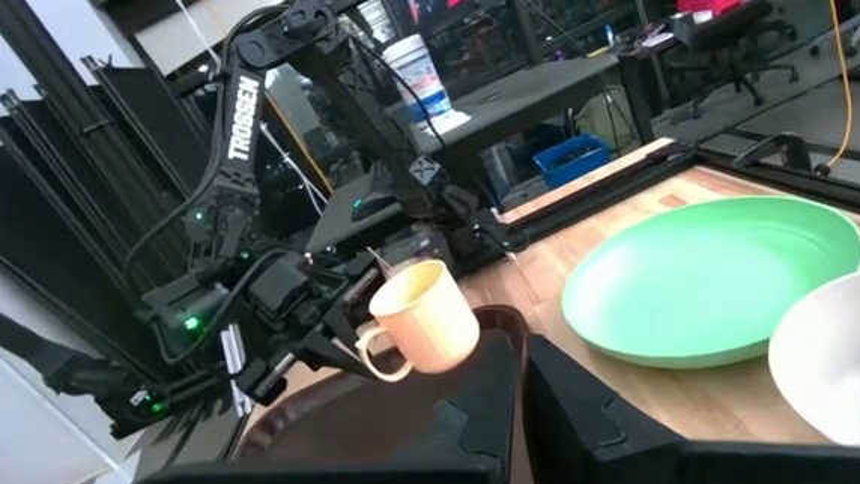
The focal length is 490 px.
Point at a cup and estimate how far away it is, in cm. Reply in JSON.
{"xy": [421, 313], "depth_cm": 46.3}
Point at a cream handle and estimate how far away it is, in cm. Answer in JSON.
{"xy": [375, 331], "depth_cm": 48.1}
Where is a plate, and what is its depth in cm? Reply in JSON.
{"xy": [683, 290], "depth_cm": 47.2}
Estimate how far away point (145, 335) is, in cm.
267.3
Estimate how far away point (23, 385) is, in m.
2.346
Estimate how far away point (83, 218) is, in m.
2.381
